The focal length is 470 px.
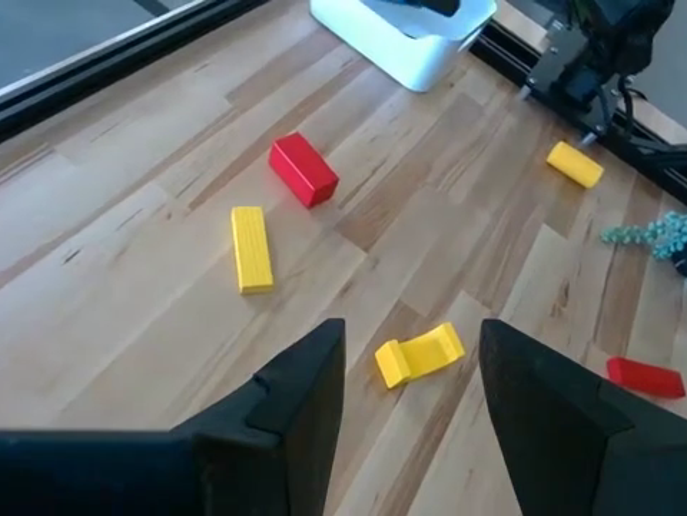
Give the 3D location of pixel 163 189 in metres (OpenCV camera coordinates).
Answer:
(-0.147, -0.056, 0.393)

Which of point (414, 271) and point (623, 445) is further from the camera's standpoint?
point (414, 271)

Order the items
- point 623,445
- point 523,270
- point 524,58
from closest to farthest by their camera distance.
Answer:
point 623,445 → point 523,270 → point 524,58

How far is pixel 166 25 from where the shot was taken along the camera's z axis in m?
0.47

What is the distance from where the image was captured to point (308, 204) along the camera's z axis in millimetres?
419

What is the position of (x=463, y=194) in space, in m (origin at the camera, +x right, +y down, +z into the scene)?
(0.129, -0.068, 0.491)

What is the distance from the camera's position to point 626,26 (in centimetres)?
51.3

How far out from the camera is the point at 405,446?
1.123ft

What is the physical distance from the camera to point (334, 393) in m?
0.09

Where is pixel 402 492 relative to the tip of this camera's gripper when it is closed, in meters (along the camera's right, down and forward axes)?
(0.024, 0.147, 0.217)

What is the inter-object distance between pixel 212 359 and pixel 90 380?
0.08 m

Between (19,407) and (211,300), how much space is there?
131mm

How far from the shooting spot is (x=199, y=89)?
458 mm

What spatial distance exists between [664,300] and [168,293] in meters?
0.52

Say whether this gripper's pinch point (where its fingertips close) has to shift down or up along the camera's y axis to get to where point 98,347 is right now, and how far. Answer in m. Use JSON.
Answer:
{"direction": "down", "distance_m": 0.040}

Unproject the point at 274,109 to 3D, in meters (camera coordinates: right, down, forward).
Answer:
(-0.069, -0.149, 0.474)

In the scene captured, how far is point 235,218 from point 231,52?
0.22 meters

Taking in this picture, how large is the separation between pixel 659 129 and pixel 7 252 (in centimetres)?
75.9

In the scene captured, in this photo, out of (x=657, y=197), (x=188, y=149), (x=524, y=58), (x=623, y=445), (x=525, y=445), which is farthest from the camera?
(x=524, y=58)

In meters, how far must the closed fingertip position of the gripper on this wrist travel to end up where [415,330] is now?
0.29

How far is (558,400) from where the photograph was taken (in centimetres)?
6.9

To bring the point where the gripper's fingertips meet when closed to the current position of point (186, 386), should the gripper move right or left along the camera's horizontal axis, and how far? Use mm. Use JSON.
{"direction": "left", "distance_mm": 125}

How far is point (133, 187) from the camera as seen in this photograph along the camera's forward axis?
387 millimetres

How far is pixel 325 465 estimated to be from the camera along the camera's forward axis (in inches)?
3.23

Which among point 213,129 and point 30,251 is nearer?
point 30,251

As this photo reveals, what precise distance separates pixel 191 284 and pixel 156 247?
0.04 meters

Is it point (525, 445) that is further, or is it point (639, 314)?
point (639, 314)
